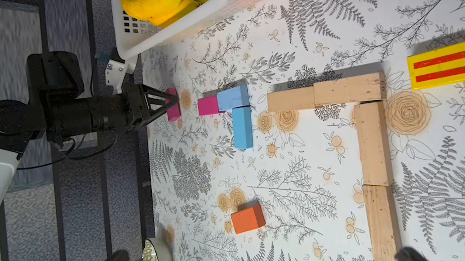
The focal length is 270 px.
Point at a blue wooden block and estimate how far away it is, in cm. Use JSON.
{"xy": [242, 115], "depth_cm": 40.1}
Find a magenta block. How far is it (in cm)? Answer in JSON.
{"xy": [207, 103], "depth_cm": 45.8}
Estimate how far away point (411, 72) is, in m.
0.236
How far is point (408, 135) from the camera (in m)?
0.254
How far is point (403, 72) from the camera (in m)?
0.254
